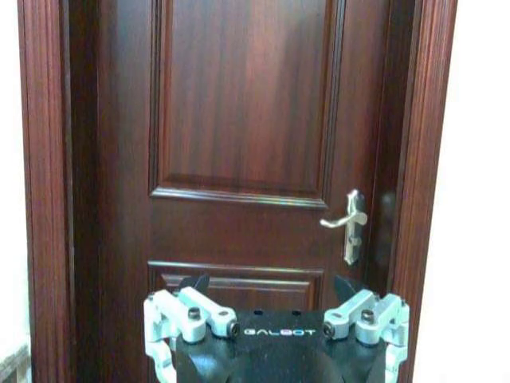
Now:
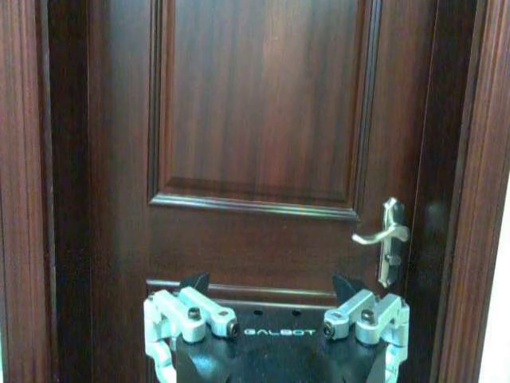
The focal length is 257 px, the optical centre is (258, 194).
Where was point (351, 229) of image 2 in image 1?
[320, 216]
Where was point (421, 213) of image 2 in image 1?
[377, 201]
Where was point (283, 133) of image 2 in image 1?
[263, 136]
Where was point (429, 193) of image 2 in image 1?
[382, 185]
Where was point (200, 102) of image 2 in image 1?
[193, 110]
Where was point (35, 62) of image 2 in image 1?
[58, 78]
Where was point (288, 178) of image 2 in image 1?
[268, 173]
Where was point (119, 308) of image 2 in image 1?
[123, 286]
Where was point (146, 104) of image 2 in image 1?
[147, 111]
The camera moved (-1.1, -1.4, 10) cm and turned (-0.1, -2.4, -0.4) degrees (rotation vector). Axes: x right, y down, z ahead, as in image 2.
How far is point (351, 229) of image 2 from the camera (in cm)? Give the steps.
In image 1: (320, 216)
Lens distortion: small, but non-square pixels can throw off triangulation
Depth ~ 53.4 cm
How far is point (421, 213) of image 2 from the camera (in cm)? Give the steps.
In image 1: (377, 201)
Lens distortion: small
Without the rotation = (377, 201) rotated by (0.1, 2.4, 0.4) degrees = (390, 202)
Disparity in x = 390 - 421 = -31 px
Pixels from centre = 390 - 258 = 132 px
Depth = (focal length * move right - pixels from centre * move ahead) / disparity = (257 * (-1.1) - 132 * 10) / (-31) = (-282.7 - 1320) / (-31) = -1602.7 / (-31) = 51.7 cm
